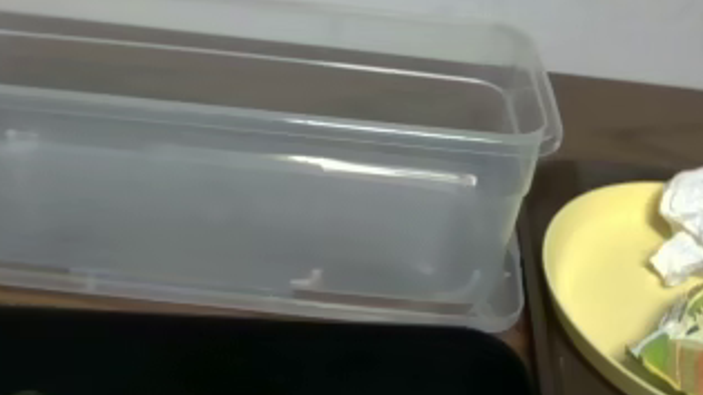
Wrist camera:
Prompt: Checking: how far is the spot at pixel [99, 175] from my camera right now?
Response: 320 mm

Prompt: Work out how far the spot at pixel [355, 3] is from the camera's viewpoint.
Response: 602 mm

Prompt: Distance from camera: which is greater, the spot at pixel [222, 233] or the spot at pixel [139, 27]?
Response: the spot at pixel [139, 27]

Prompt: From the camera's point of view, is the spot at pixel [565, 157] more than 680 mm away?
Response: no

Prompt: Guess how far the spot at pixel [289, 217] is from the lens.
Response: 325 mm

Prompt: Along the viewing direction, how far away is the spot at pixel [407, 367]?
Response: 291 mm

